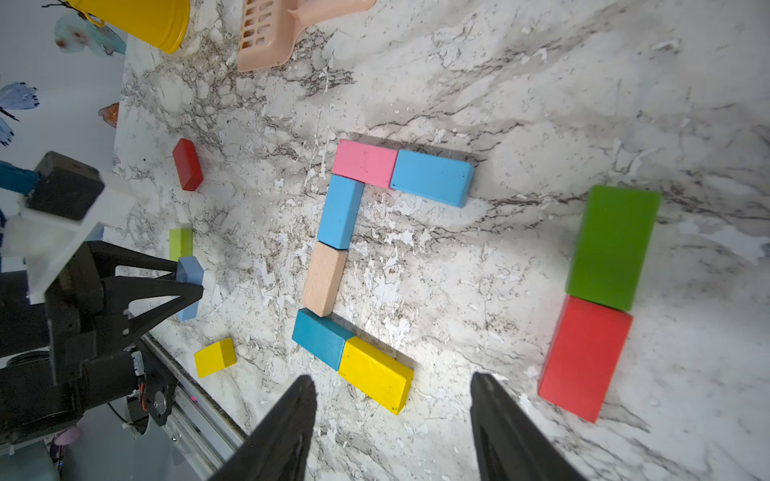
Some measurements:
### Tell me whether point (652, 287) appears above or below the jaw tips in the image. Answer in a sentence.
In the image, point (652, 287) is above the jaw tips.

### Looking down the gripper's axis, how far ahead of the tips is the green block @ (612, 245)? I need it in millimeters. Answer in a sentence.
To be level with the green block @ (612, 245), the gripper must still advance 68 mm.

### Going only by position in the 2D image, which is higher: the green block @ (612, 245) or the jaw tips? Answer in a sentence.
In the 2D image, the green block @ (612, 245) appears higher than the jaw tips.

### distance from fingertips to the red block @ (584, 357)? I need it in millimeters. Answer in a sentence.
Distance from the claw tips to the red block @ (584, 357) is estimated at 124 mm.

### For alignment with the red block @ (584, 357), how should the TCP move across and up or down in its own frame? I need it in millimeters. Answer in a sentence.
Aligning the claw with the red block @ (584, 357) in the gripper frame takes 110 mm right and 35 mm down.

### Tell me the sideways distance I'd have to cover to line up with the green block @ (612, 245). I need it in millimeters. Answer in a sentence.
The side-to-side move that centers the gripper on the green block @ (612, 245) is 121 mm right.

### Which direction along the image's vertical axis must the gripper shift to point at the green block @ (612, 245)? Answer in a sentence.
To be aimed dead at the green block @ (612, 245), I should move in my camera view up.

